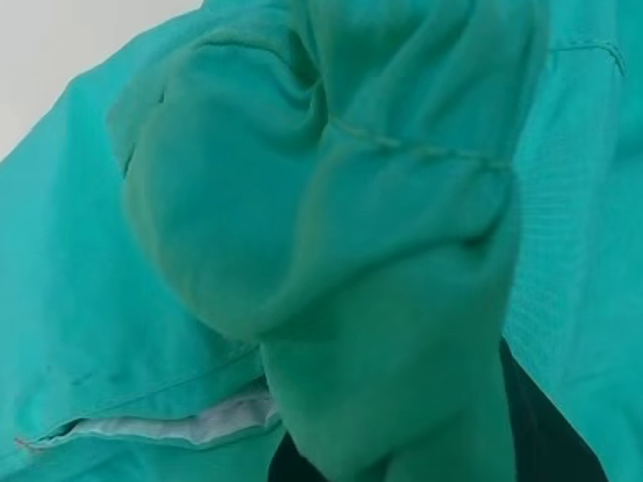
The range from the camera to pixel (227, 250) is 0.065 m.
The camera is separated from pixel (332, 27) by 0.066 m.
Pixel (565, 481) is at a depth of 0.062 m.
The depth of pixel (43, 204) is 0.123 m.
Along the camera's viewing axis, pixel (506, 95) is 0.064 m out.
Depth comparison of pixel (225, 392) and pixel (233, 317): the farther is pixel (225, 392).
